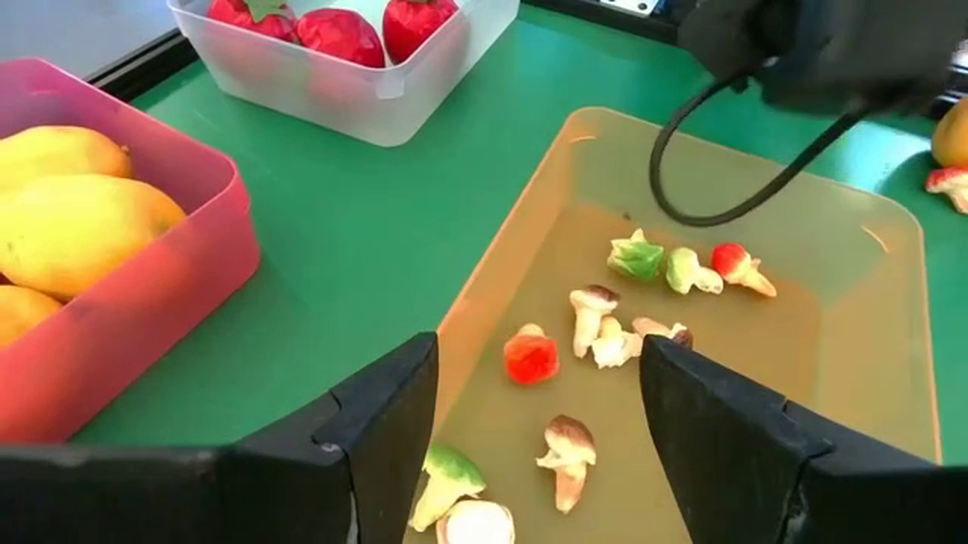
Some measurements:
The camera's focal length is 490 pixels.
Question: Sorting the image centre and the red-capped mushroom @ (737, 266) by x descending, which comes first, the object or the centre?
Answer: The object.

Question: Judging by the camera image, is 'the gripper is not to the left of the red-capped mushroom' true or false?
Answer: False.

